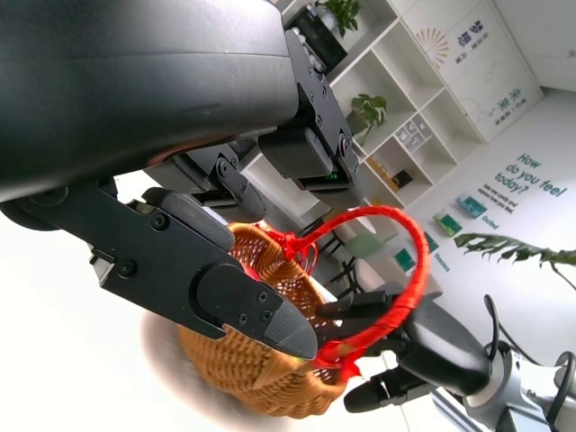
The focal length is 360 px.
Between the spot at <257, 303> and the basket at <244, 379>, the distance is 0.20 meters.
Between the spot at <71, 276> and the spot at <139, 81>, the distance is 0.29 meters.
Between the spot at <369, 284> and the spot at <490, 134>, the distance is 2.05 meters.
